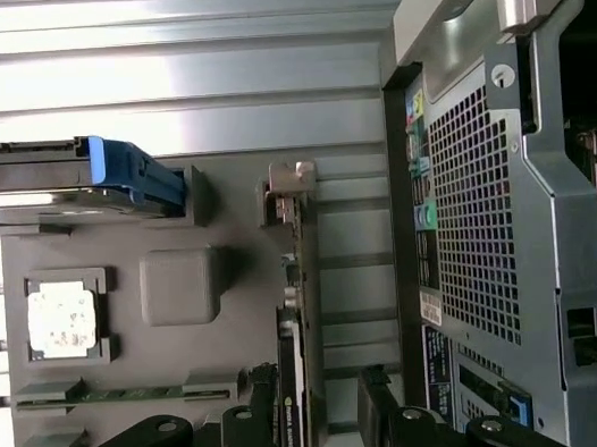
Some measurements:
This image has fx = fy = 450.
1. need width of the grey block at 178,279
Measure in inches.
~1.2 in
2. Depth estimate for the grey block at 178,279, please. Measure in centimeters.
~17.0 cm
